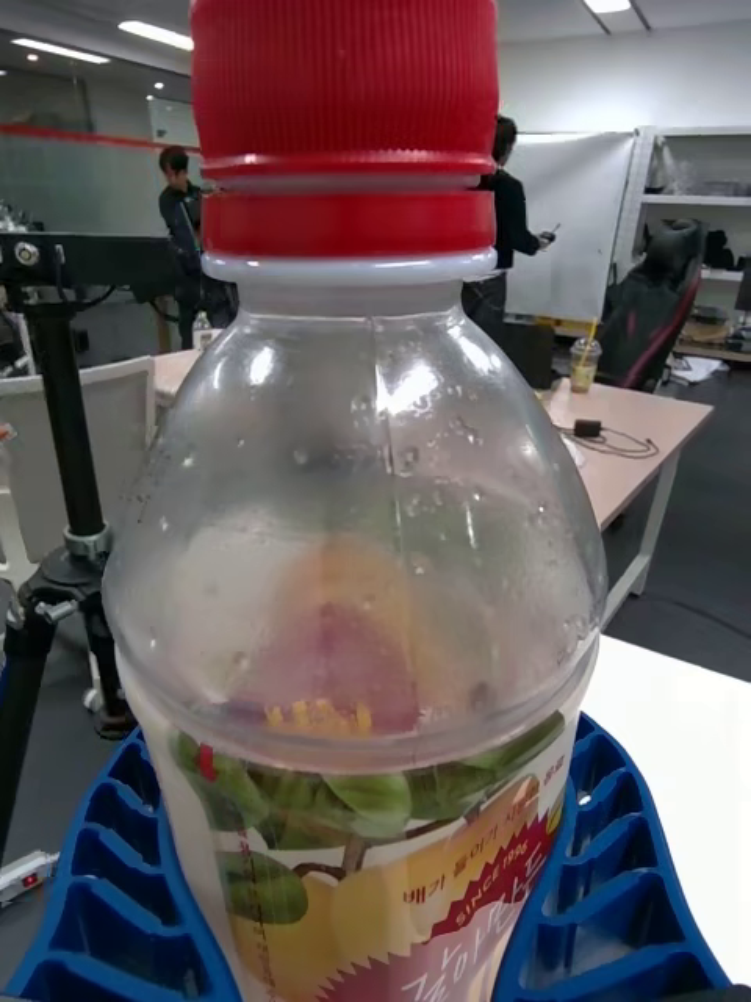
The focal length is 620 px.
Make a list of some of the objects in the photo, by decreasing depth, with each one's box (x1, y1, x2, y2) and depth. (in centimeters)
- white shelf: [643, 194, 751, 208]; 526.3 cm
- whiteboard: [507, 133, 635, 321]; 504.9 cm
- black office chair: [598, 221, 706, 391]; 259.5 cm
- plastic drink cup: [571, 337, 602, 393]; 201.6 cm
- black tripod: [0, 302, 133, 863]; 58.4 cm

